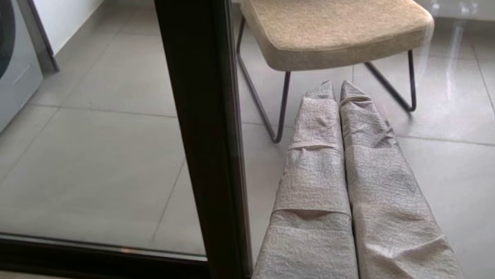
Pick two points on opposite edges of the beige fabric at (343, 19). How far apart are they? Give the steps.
Physical span ≈ 63.3 cm
Edge pixels: (254, 33), (423, 8)
Span in pixels = √((423 − 254)² + (33 − 8)²) = 171 px
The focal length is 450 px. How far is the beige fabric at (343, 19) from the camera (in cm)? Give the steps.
Depth = focal length × physical span ÷ span in pixels = 450 × 63.3 ÷ 171 = 166.6 cm
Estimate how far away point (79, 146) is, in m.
1.676
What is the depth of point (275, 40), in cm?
148.7
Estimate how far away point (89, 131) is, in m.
1.714
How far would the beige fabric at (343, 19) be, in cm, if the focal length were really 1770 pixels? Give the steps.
Depth = focal length × physical span ÷ span in pixels = 1770 × 63.3 ÷ 171 = 655.2 cm
